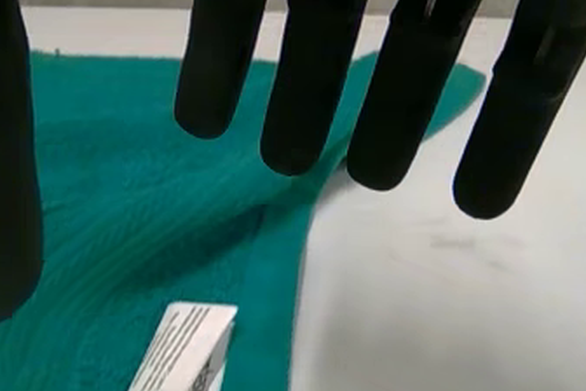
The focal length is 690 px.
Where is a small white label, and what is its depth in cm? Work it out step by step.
Position in the image: (180, 362)
Endpoints: (145, 353), (224, 368)
Size in the image = sqrt((224 - 145)^2 + (368 - 353)^2) = 80 px
Real size ≈ 2.5 cm
Depth = focal length * real size / size in the image = 690 * 2.5 / 80 = 21.6 cm
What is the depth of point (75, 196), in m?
0.31
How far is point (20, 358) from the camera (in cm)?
21.6
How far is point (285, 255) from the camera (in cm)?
26.4
